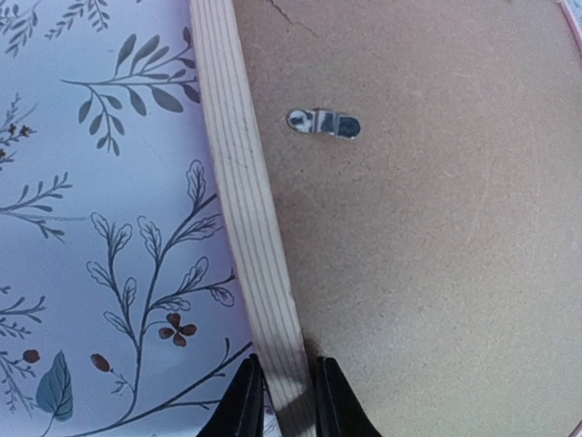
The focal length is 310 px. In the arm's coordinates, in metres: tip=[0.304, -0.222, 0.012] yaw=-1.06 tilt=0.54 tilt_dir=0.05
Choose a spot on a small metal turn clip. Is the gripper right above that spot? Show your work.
Small metal turn clip: pixel (304, 120)
Spot straight below the gripper: (289, 371)
Error right in the image ≈ 0.005 m
Error up in the image ≈ 0.083 m
Image right, in the arm's axes = (cos(yaw), sin(yaw)) = (cos(-1.06), sin(-1.06)) = (0.489, -0.872)
Image up, in the arm's axes = (-sin(yaw), cos(yaw)) = (0.872, 0.489)
Move = error right × image right + error up × image up = 0.005 × (0.489, -0.872) + 0.083 × (0.872, 0.489) = (0.075, 0.036) m
Target = tip + move = (0.304, -0.222) + (0.075, 0.036) = (0.379, -0.186) m
Length of the move = √(0.075² + 0.036²) = 0.083 m
Lined up (within 0.02 m)? 0.083 ≥ 0.02, so no
